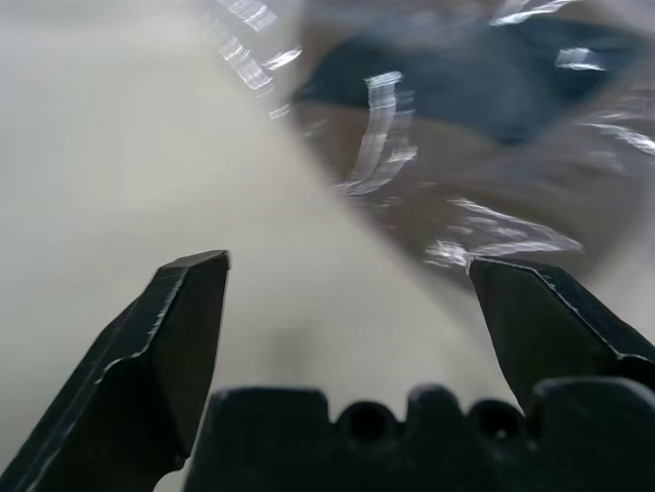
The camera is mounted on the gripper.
Which has the larger depth value, the spot at (175, 445) or the spot at (402, 242)?
Answer: The spot at (402, 242), I'd say.
Which has the larger depth value, the spot at (290, 25) or the spot at (606, 321)?
Answer: The spot at (290, 25), I'd say.
What's the distance to the spot at (260, 114) from the camera position?
Answer: Depth: 7.7 in.
Calculate the distance from the spot at (402, 242) to the spot at (606, 321).
Answer: Approximately 4.5 in.
Give me the range from the camera to the spot at (344, 175).
Answer: 7.2 in from the camera.
Tell me the distance from the viewpoint to the spot at (282, 110).
Answer: Estimated at 7.8 in.
Checking: how far is the spot at (175, 445) from the spot at (282, 110)?
Answer: It's about 6.5 in.
